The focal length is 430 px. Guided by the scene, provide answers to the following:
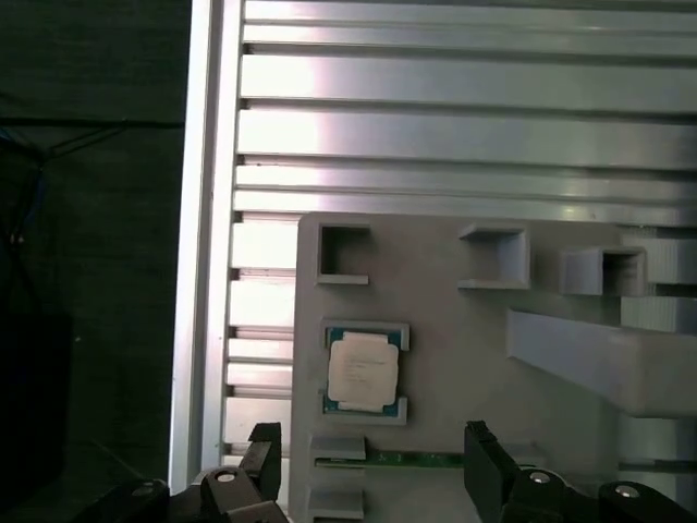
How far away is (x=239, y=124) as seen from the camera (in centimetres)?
30.3

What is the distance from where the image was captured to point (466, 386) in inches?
11.24

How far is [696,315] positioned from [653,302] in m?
0.030

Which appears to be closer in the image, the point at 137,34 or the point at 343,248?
the point at 343,248

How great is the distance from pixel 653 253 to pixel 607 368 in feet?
0.583

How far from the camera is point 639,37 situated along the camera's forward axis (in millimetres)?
299

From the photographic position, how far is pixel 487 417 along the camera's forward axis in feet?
0.934

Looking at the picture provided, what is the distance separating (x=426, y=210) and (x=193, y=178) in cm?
16.3

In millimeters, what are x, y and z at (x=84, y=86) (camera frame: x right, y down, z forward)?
(-729, -499, 1190)

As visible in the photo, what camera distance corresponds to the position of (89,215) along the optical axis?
116.5cm

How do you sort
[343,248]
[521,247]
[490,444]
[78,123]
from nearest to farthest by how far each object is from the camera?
[490,444]
[521,247]
[343,248]
[78,123]

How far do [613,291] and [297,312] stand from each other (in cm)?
20.2

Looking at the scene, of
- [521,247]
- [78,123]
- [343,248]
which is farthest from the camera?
[78,123]

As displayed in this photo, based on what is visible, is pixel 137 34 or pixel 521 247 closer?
pixel 521 247

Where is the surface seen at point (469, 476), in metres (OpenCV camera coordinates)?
(0.039, 0.066, 0.134)

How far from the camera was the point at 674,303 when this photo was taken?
0.959ft

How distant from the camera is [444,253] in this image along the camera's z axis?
0.290 metres

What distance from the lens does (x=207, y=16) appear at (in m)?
0.303

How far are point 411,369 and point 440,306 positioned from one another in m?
0.046

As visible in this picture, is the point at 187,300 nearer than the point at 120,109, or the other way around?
the point at 187,300

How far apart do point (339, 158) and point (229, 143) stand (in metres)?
0.077

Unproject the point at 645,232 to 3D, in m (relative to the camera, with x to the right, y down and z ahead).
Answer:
(0.206, -0.023, 0.295)

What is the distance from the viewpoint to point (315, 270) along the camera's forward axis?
0.251 m
